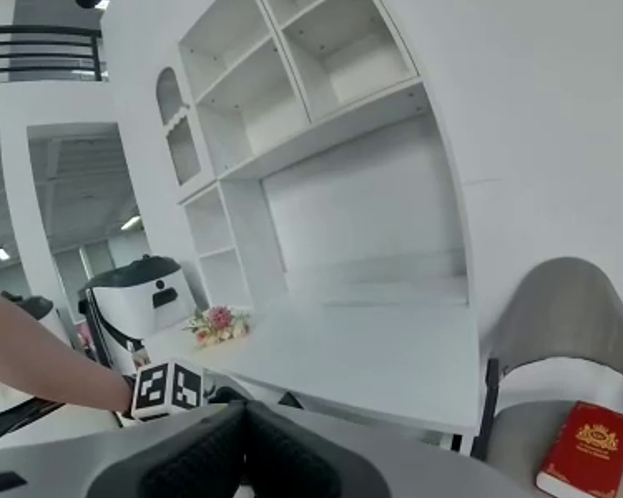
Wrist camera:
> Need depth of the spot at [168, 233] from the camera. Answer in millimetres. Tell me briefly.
The distance between the lens and the spot at [168, 233] is 1551 millimetres.
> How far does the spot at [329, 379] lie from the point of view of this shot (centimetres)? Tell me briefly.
The spot at [329, 379] has a depth from the camera of 40.7 centimetres.
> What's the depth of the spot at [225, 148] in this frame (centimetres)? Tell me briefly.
The z-distance from the camera to the spot at [225, 148] is 92.3 centimetres.
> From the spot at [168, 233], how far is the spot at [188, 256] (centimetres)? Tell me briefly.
Measured point to point, the spot at [168, 233] and the spot at [188, 256] are 26.8 centimetres apart.
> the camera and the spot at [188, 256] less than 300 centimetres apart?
yes
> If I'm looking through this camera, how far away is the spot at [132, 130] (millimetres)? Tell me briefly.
Along the camera's viewing axis, the spot at [132, 130] is 1566 millimetres out.
